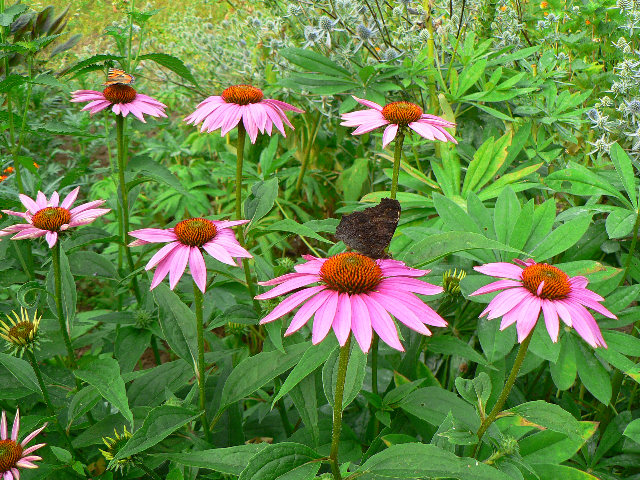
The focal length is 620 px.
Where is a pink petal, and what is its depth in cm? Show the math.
Location: (292, 303)
Edge pixels: (260, 322), (323, 285)
Apparent size = sqrt((323 - 260)^2 + (322 - 285)^2) = 73 px
Actual size ≈ 3.8 cm
Distance from the camera = focal length * actual size / apparent size = 620 * 3.8 / 73 = 32.3 cm
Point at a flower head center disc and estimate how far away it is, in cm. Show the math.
Location: (351, 273)
Edge pixels: (320, 271), (381, 275)
Apparent size = sqrt((381 - 320)^2 + (275 - 271)^2) = 61 px
Actual size ≈ 3.2 cm
Distance from the camera = focal length * actual size / apparent size = 620 * 3.2 / 61 = 32.5 cm
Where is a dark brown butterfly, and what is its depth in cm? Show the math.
Location: (370, 228)
Edge pixels: (346, 244), (399, 210)
Apparent size = sqrt((399 - 346)^2 + (244 - 210)^2) = 63 px
Actual size ≈ 3.9 cm
Distance from the camera = focal length * actual size / apparent size = 620 * 3.9 / 63 = 38.4 cm
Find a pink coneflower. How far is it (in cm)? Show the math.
Location: (354, 299)
Edge pixels: (258, 295), (446, 322)
Apparent size = sqrt((446 - 258)^2 + (322 - 295)^2) = 190 px
Actual size ≈ 9.9 cm
Distance from the camera = focal length * actual size / apparent size = 620 * 9.9 / 190 = 32.3 cm
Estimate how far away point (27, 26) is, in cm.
58.0
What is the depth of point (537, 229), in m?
0.485
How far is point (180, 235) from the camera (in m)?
0.371
